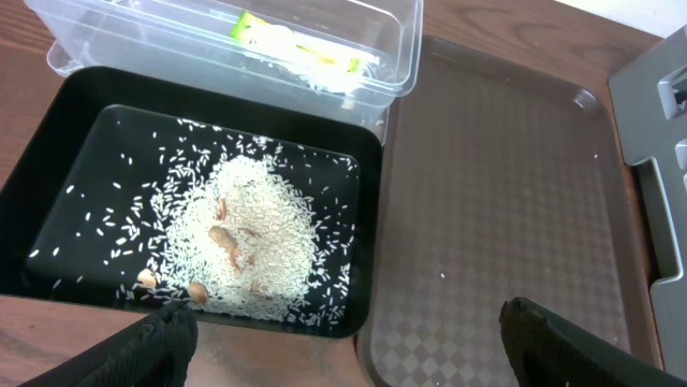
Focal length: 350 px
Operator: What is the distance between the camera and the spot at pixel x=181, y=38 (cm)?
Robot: 25.8
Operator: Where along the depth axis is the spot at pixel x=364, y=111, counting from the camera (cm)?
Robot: 31.0
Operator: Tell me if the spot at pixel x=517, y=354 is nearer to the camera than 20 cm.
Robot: Yes.
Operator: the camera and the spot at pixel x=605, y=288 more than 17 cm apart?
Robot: Yes.
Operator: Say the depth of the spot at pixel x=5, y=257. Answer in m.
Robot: 0.244
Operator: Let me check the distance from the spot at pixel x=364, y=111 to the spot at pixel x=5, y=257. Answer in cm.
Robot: 29.0
